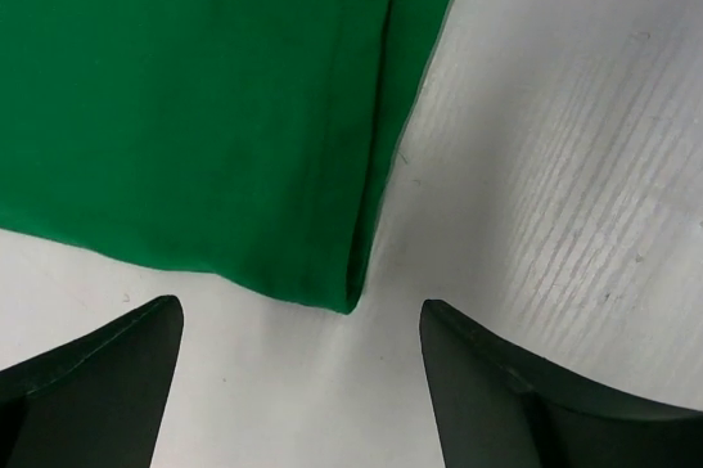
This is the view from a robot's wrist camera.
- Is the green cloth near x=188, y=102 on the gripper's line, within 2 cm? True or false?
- false
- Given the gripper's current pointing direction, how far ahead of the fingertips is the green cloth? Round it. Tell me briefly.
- About 7 cm along the axis.
